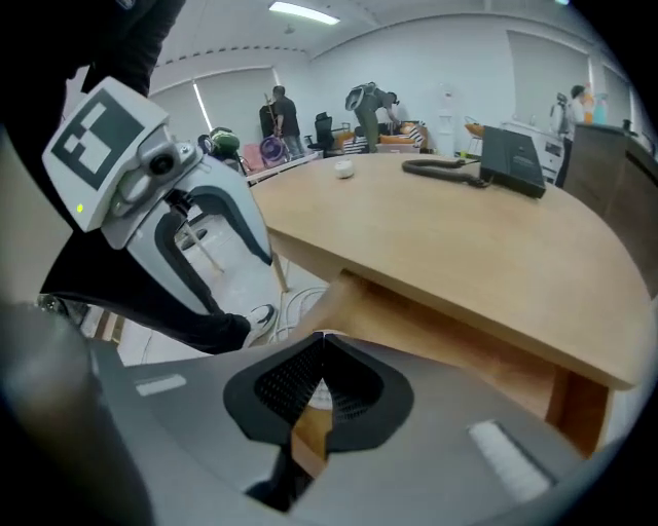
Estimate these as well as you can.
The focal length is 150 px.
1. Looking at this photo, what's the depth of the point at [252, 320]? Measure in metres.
It's roughly 0.592 m from the lens.
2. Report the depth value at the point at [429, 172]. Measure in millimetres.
Roughly 217 mm from the viewpoint.
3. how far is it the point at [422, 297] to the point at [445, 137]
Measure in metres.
Estimated: 3.350 m.
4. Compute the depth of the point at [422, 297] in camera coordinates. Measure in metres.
Close to 0.092 m.
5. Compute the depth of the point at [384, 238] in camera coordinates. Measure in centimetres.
13.2 cm from the camera.
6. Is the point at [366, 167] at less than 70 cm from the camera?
Yes
